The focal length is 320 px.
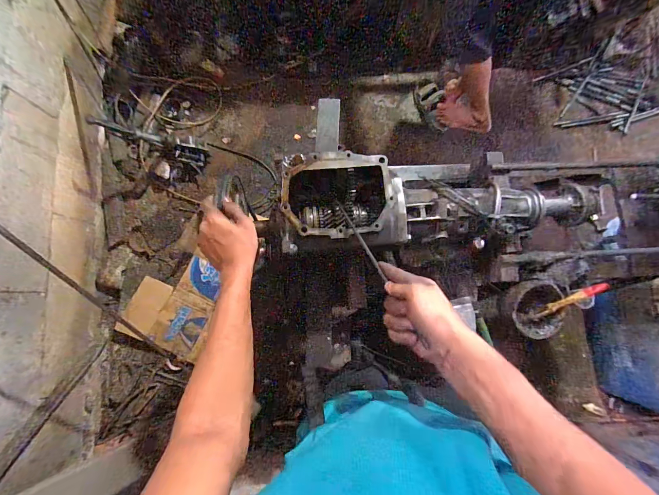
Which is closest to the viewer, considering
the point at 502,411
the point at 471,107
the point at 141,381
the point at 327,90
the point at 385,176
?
the point at 502,411

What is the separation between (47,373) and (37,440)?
203mm

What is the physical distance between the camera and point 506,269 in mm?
699

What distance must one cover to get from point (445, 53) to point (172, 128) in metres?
1.23

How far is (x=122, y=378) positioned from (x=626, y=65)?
2.55 metres

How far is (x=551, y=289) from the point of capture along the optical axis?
698 millimetres

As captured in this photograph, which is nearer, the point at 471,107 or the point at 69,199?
the point at 69,199

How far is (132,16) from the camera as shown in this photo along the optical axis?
144.4cm

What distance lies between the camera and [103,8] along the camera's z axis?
130.0 cm

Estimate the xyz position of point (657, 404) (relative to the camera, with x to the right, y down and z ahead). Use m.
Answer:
(1.149, 0.551, 1.126)

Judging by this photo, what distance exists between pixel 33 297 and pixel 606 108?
242.6cm

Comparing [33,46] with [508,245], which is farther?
[33,46]

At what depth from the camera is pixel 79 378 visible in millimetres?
1144

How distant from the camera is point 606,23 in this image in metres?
1.37

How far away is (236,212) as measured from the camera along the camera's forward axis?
51.8cm

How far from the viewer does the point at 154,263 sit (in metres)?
1.30

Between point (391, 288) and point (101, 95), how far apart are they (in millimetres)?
1460

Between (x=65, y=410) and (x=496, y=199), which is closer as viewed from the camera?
(x=496, y=199)

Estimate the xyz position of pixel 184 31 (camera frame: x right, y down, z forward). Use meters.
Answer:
(-0.670, -1.001, 1.487)

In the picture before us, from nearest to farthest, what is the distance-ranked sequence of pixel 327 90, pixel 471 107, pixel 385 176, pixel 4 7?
pixel 385 176 → pixel 4 7 → pixel 471 107 → pixel 327 90

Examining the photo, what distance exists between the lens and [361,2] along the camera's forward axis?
55.37 inches

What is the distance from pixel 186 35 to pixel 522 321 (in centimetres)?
176.5

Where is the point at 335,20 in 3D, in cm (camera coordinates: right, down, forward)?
(2.9, -103.0, 145.8)
